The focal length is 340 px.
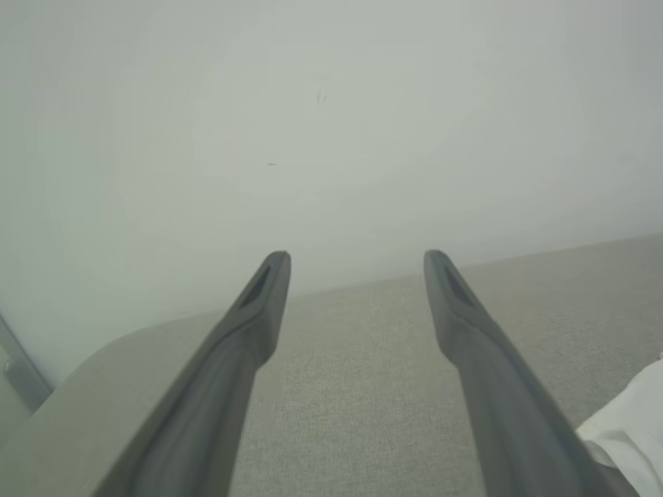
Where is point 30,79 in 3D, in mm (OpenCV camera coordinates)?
(-468, -263, 540)

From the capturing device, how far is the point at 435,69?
0.520 metres

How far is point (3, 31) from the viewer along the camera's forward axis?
20.21 inches

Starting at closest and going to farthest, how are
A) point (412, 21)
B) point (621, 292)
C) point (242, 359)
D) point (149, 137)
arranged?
point (242, 359) < point (621, 292) < point (412, 21) < point (149, 137)

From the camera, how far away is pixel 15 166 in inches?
23.34

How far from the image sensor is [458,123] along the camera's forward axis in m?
0.552

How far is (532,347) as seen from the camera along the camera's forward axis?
0.291m

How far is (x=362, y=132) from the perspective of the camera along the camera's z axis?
0.561 metres

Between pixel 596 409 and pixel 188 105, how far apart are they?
2.092ft

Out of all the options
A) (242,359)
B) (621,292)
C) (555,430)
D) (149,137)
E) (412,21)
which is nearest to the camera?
(555,430)

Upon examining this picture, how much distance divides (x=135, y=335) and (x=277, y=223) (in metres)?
0.276

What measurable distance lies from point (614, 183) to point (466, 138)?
0.324 metres

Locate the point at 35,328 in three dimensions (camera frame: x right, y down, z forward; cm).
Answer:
(-60.1, 16.4, 73.0)

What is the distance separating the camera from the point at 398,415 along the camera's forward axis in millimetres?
264

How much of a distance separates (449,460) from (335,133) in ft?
1.593

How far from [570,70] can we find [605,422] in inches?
22.16

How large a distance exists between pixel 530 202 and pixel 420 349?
17.67 inches

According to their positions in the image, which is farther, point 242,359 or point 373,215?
point 373,215

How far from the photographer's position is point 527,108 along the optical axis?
0.538 m

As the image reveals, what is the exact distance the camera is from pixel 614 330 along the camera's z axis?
28.3 centimetres

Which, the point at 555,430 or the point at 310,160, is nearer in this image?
the point at 555,430

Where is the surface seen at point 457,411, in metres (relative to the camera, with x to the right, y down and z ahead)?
(0.098, 0.127, 0.254)

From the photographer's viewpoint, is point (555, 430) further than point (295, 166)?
No
